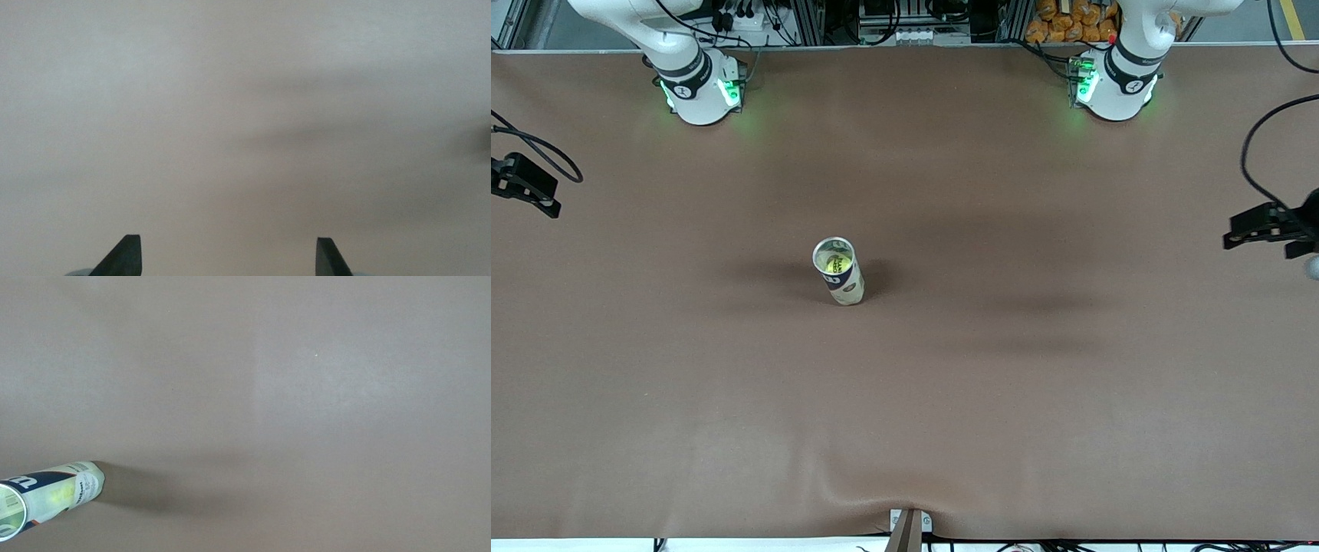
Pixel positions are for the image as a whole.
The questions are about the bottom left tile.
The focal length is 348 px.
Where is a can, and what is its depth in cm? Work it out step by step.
Position in the image: (48, 498)
Opposite edges: (36, 473), (56, 515)
Size in the image = sqrt((56 - 36)**2 + (515 - 473)**2) = 47 px
True size ~ 6.8 cm
Distance = focal length * true size / size in the image = 348 * 6.8 / 47 = 50.3 cm
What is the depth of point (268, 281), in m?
0.612
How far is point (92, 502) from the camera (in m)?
0.633
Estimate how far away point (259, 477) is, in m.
0.637
